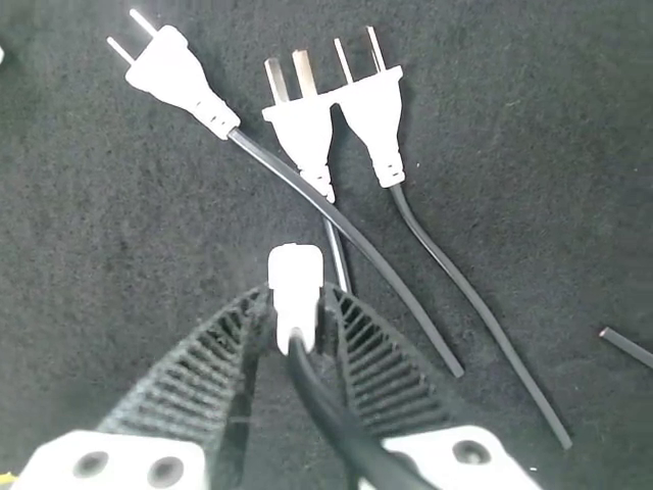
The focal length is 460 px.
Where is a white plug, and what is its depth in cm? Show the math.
Position in the image: (295, 290)
Edge pixels: (273, 299), (319, 299)
Size in pixels = 319 - 273 = 46 px
Actual size ≈ 1.3 cm
Distance from the camera = focal length * actual size / size in pixels = 460 * 1.3 / 46 = 13.0 cm
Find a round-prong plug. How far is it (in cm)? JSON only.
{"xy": [173, 70], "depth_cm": 15.8}
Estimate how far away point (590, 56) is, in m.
0.159
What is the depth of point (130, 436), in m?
0.079
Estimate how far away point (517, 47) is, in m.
0.161
